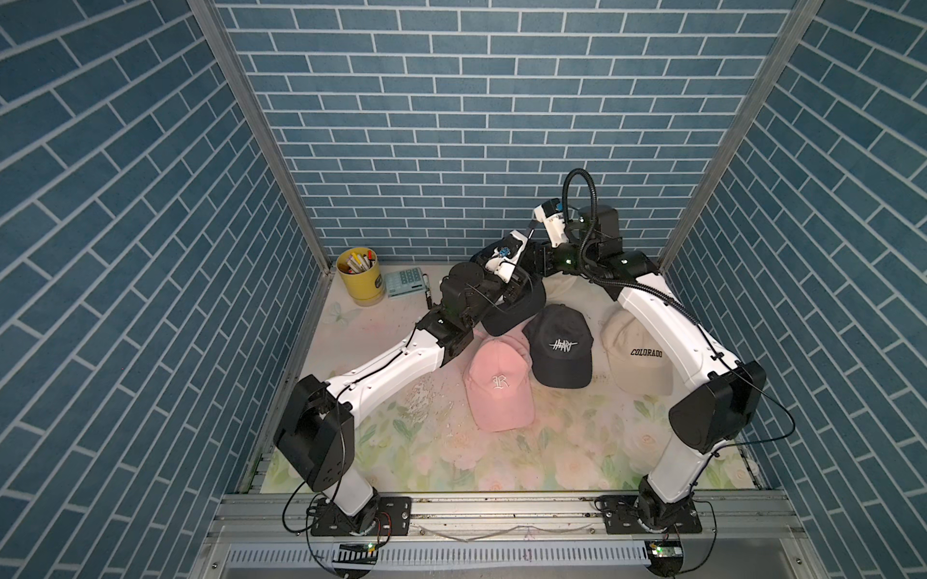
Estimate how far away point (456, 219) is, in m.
1.131
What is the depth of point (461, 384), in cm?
94.6
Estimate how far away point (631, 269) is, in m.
0.572
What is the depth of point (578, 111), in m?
0.875
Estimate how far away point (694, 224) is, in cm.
111.2
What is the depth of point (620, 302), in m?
0.578
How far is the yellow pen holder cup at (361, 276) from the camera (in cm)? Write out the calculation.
Edges: (339, 276), (383, 276)
True size ≈ 12.1 cm
Size in pixels = 383 − 339 = 44 px
Focal length ≈ 360 px
Distance from the camera = focal length × true size / size in pixels = 360 × 12.1 / 44 = 99.0 cm
